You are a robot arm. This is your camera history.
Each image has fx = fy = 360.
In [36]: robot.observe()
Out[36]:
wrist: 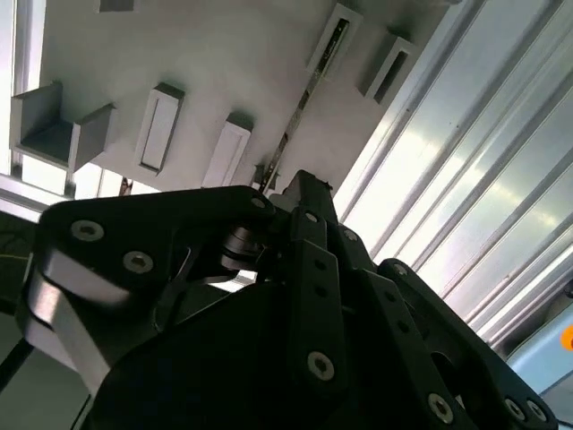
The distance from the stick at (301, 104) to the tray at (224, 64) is 52 millimeters.
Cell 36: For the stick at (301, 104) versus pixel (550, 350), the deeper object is pixel (550, 350).
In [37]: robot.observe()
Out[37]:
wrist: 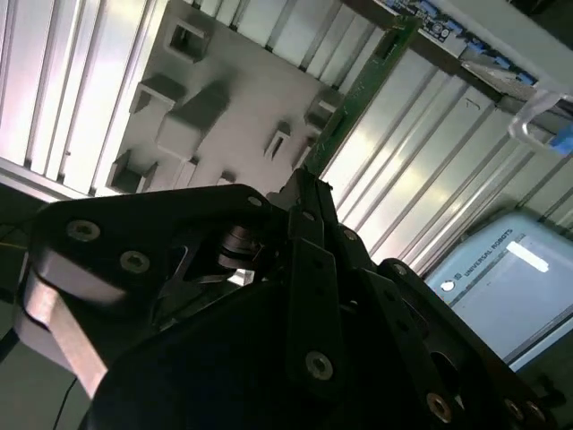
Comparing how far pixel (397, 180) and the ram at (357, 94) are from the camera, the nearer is the ram at (357, 94).
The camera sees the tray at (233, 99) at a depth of 378 millimeters.
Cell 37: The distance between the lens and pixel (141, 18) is 347 millimeters.
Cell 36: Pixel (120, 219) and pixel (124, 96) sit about 175 millimeters from each other.
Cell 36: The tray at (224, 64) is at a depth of 213 millimeters.
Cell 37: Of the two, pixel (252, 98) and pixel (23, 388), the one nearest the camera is pixel (252, 98).
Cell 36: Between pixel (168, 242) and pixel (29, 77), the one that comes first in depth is pixel (168, 242).
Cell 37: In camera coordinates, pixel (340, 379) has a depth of 64 millimeters.
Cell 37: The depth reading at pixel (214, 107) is 338 millimeters.
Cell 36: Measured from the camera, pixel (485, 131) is 236 millimeters away.
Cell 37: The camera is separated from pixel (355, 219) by 457 millimeters.
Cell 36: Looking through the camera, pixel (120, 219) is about 81 millimeters away.
